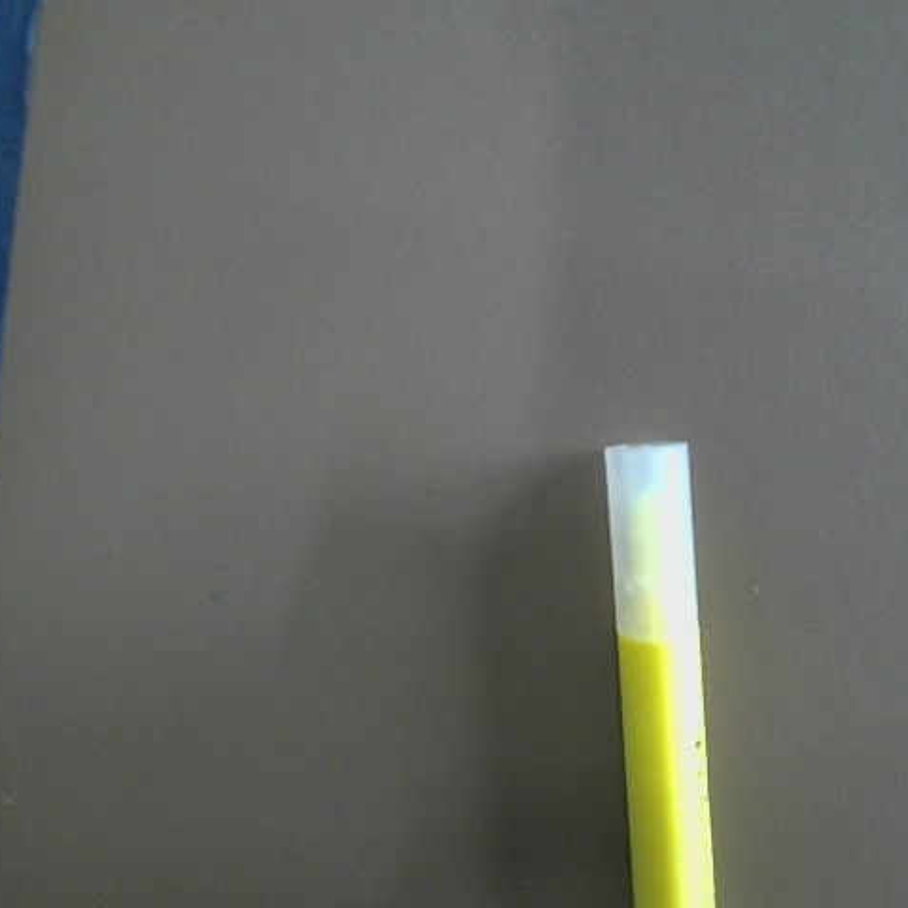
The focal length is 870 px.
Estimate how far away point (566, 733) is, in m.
0.174
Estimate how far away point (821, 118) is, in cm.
16.7
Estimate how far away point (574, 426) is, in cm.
17.0
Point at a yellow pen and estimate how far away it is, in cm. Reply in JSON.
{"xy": [647, 473], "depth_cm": 15.9}
